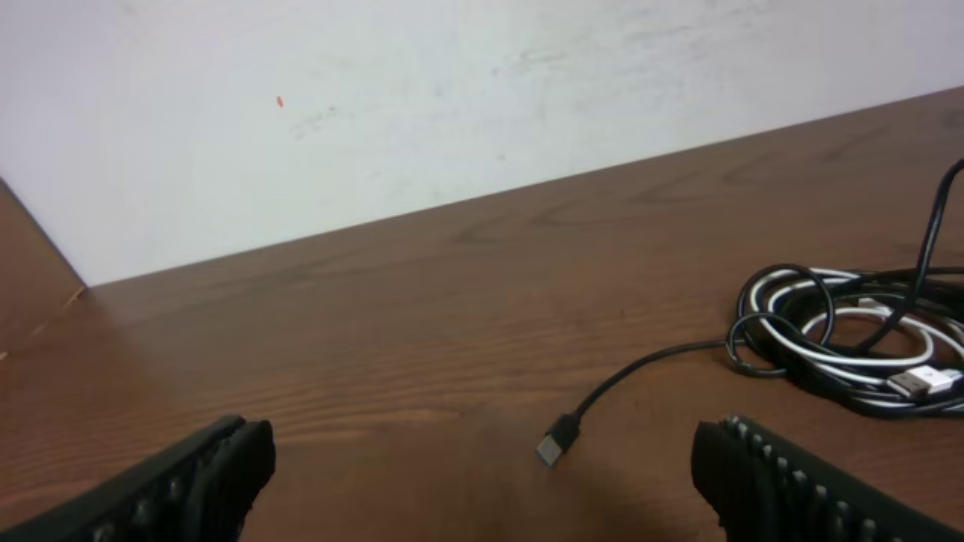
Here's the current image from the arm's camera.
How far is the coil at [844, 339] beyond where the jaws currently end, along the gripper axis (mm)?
182 mm.
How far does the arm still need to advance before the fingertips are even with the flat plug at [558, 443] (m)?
0.137 m.
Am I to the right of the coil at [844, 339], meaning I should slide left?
No.
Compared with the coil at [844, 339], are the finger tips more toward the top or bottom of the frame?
Bottom.
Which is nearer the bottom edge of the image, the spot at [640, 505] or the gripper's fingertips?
The spot at [640, 505].
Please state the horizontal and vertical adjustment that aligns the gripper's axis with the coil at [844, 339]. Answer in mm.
Right: 223 mm and down: 98 mm.
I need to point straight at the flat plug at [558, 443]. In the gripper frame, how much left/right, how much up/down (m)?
Right: 0.042 m and down: 0.139 m.
